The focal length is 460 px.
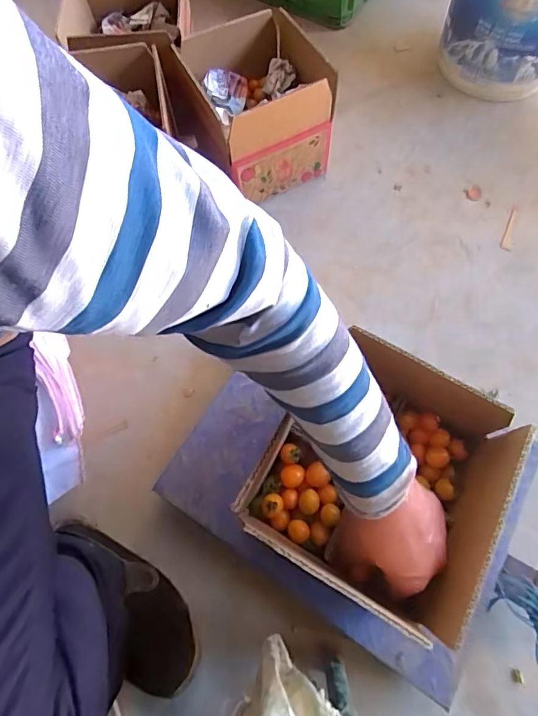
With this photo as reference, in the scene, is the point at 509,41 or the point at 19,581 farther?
the point at 509,41

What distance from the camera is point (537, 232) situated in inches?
32.74

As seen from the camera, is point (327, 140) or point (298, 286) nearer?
point (298, 286)

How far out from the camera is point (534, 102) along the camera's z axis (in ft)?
2.960

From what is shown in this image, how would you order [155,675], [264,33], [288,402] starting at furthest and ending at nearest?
1. [264,33]
2. [155,675]
3. [288,402]

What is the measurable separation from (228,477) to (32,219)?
0.551 metres

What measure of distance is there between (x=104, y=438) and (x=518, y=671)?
0.659m

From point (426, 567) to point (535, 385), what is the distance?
0.477m

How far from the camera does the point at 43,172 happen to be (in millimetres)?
162

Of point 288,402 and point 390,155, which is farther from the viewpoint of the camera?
point 390,155

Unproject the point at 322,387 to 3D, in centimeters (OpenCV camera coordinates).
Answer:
(4.1, 1.9, 34.9)

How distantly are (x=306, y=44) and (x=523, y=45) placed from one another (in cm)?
44.7

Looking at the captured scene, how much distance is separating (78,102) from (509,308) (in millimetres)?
815

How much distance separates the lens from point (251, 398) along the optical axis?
707 mm

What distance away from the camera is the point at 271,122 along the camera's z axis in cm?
71.8

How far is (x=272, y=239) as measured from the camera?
301 mm

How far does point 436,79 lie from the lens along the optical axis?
97.1cm

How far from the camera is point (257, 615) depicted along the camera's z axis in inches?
27.56

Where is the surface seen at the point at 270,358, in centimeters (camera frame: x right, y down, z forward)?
(0.2, -0.2, 33.9)

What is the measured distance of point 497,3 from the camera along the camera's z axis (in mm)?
734

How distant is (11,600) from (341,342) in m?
0.269

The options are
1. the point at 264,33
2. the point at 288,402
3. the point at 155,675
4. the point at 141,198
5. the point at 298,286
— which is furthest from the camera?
the point at 264,33

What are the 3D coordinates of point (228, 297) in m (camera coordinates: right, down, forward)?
(-0.024, -0.039, 0.281)
